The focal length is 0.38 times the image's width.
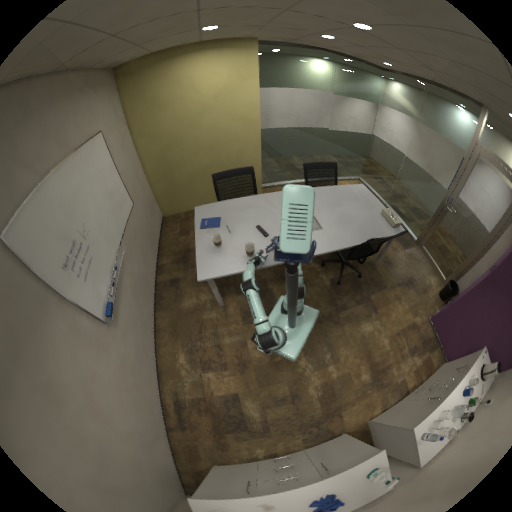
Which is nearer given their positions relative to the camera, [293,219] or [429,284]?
[293,219]

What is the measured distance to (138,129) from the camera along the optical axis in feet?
6.191

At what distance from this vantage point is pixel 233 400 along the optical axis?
1523 mm

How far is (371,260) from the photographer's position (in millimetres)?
2470

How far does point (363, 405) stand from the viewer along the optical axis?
1.361 metres

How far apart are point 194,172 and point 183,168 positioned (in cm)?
19.1

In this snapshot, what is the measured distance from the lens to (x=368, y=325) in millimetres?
1913

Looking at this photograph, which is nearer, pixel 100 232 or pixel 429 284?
pixel 100 232

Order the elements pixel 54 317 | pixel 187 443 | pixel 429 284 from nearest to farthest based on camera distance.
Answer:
pixel 54 317, pixel 187 443, pixel 429 284

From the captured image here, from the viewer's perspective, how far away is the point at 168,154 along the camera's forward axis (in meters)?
2.344

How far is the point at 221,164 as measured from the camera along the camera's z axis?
8.939 ft

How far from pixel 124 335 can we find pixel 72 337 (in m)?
0.639

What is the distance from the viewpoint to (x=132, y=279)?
1753 millimetres

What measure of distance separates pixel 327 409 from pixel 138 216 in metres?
3.134

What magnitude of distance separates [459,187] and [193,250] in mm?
4071

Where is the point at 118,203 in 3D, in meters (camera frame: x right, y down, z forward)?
(-1.464, -0.559, 1.629)

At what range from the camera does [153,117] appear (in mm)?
1838

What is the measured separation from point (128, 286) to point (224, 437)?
5.930ft

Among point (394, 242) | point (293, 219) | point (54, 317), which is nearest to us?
point (293, 219)

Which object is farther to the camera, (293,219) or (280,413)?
(280,413)

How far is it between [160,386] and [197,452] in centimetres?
83.6

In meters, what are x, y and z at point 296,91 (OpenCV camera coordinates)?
(0.625, -2.540, 2.155)

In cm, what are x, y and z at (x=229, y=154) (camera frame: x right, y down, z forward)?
(-40.2, -154.1, 262.2)
